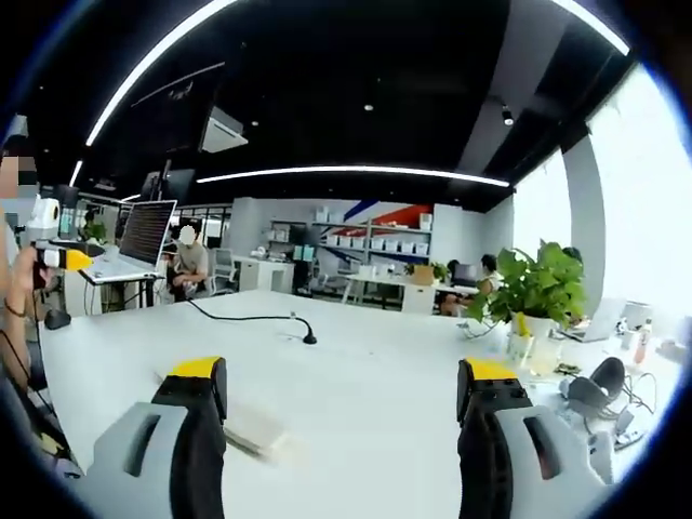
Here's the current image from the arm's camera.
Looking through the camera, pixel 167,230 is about 0.57 m away.
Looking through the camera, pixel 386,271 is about 3.08 m away.
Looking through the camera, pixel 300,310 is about 0.91 m away.
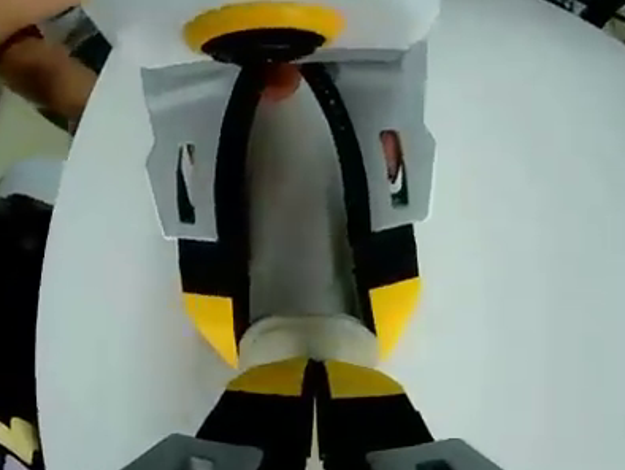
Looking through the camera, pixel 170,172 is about 0.11 m away.
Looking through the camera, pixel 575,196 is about 0.17 m away.
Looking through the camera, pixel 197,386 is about 0.15 m away.
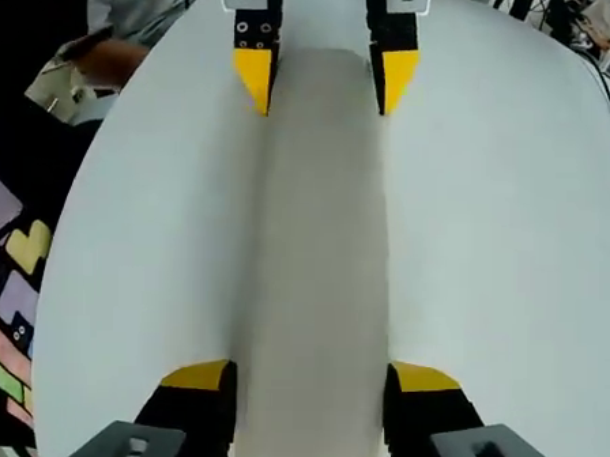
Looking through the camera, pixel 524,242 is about 0.14 m away.
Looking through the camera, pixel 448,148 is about 0.16 m away.
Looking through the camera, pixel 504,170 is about 0.16 m away.
